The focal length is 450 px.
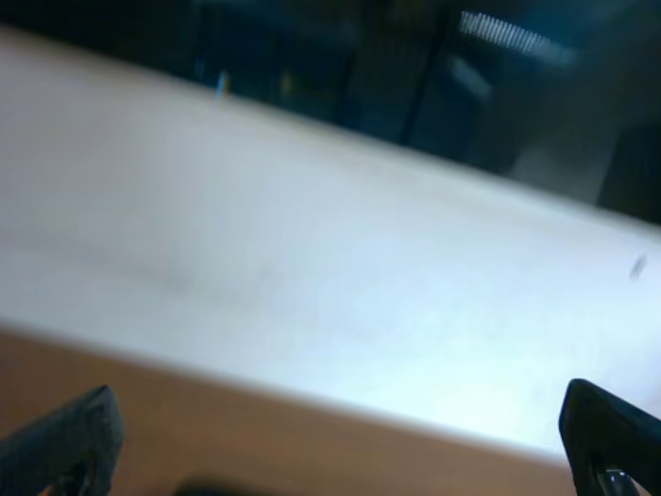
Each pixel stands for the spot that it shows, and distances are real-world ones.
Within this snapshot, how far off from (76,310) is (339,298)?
378mm

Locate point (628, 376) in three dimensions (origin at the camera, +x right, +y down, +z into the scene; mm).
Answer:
(482, 208, 701)

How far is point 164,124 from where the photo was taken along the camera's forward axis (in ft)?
2.001

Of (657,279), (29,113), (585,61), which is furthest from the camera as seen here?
(585,61)

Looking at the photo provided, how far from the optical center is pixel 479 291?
0.667 m

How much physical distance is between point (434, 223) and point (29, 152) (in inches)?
22.26

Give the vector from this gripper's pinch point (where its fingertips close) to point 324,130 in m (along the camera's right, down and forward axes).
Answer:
(-0.010, -0.197, 0.525)

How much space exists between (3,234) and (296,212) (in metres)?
0.406

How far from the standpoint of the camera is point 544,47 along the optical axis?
0.750m

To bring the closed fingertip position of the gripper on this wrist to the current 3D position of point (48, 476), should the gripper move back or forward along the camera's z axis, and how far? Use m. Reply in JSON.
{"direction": "back", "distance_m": 0.021}

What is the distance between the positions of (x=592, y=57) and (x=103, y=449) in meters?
0.913

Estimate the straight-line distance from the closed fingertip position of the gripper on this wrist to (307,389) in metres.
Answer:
0.617

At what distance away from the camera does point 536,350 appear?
0.686 m

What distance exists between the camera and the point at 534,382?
69.6 centimetres

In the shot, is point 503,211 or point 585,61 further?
point 585,61

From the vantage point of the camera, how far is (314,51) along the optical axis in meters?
0.728

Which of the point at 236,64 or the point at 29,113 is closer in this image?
the point at 29,113

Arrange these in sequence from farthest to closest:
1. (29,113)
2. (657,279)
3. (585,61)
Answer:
(585,61) > (657,279) > (29,113)

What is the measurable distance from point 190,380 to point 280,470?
0.673 feet

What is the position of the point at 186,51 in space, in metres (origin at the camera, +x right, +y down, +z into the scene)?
(-0.228, -0.312, 0.714)

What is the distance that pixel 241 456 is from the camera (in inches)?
20.30

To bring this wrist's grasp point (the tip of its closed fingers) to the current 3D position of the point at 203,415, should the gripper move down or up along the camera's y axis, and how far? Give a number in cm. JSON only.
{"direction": "down", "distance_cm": 17.9}

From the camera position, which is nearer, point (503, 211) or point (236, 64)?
point (503, 211)

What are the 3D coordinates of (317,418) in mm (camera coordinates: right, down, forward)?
(-18, 245, 643)

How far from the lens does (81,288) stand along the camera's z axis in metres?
0.644

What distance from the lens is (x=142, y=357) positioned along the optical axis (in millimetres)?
665

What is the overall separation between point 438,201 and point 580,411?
1.882 feet
